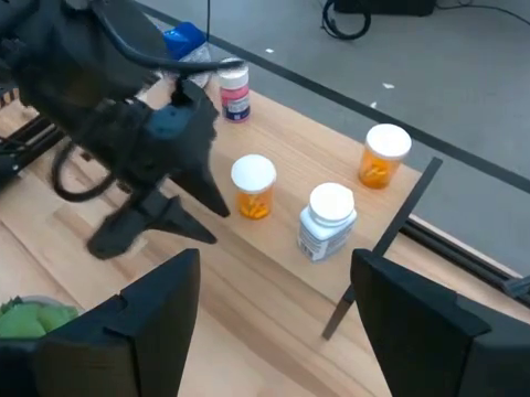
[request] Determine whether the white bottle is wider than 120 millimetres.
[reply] no
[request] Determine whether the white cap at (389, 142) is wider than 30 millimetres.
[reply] yes
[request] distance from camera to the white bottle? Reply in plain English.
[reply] Around 316 millimetres.
